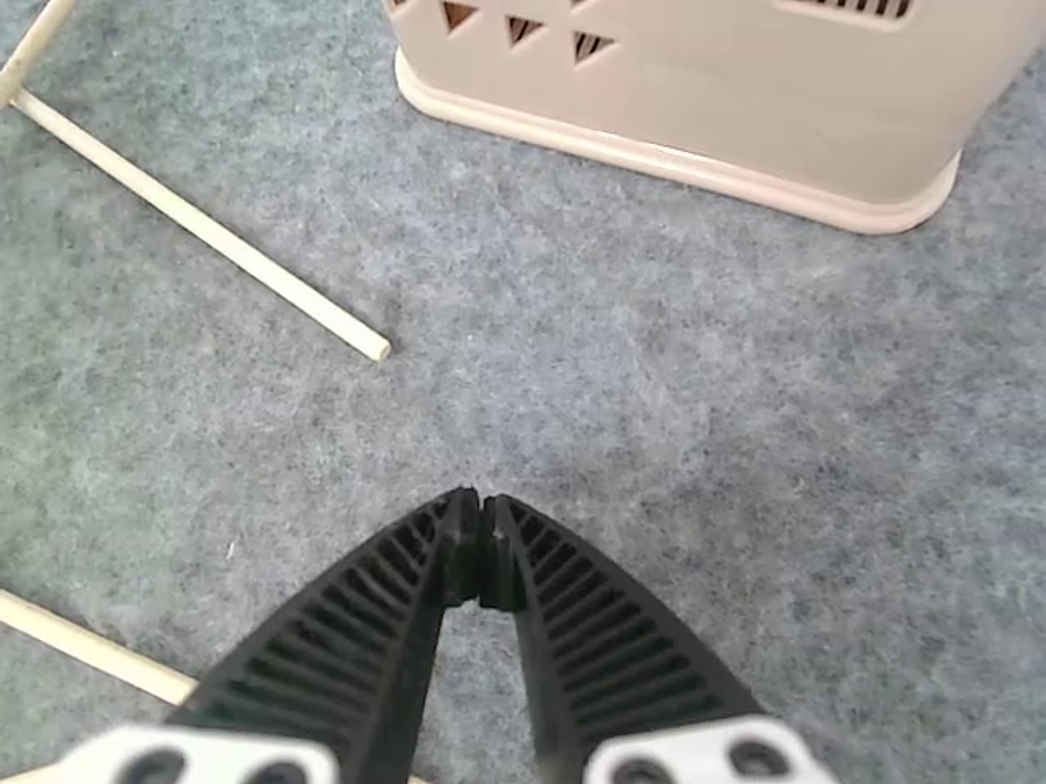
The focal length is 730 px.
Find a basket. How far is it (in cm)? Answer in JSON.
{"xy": [687, 116], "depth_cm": 16.8}
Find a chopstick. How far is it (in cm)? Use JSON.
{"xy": [213, 237], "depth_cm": 19.1}
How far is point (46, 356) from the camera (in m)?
0.185
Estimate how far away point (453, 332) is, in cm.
17.7
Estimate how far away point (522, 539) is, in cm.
11.6
